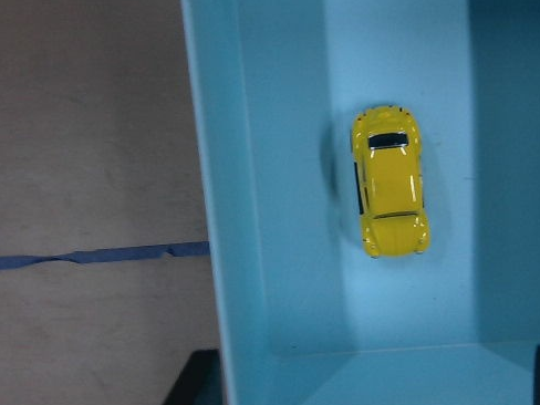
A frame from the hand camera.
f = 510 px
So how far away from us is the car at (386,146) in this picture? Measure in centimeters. approx. 33.0 cm
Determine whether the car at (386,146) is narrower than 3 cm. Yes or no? no
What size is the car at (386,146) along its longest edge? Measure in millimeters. approx. 103 mm
